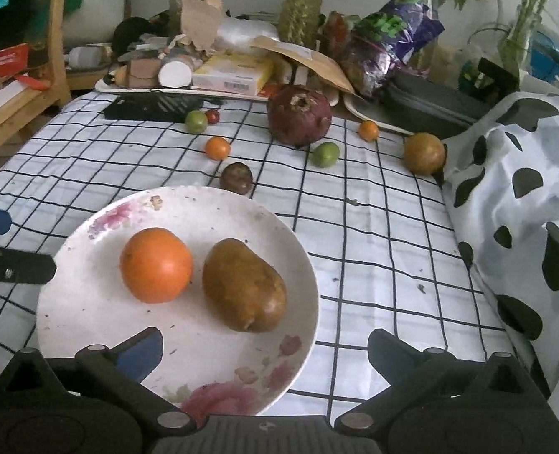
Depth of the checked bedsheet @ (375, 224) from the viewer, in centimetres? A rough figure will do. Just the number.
30
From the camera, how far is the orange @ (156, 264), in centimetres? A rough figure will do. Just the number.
18
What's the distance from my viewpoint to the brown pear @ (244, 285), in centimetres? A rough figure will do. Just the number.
19
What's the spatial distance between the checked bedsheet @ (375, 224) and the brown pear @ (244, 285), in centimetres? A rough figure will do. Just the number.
16
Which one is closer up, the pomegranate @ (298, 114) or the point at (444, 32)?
pomegranate @ (298, 114)
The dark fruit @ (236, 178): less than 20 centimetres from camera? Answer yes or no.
No
